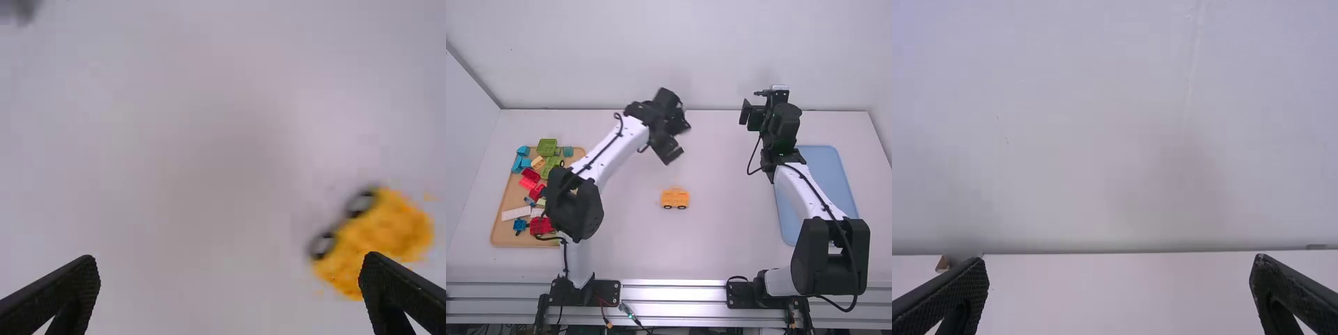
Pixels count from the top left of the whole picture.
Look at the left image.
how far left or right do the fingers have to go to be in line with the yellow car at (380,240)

right by 0.124 m

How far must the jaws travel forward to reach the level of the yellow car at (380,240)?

0.103 m

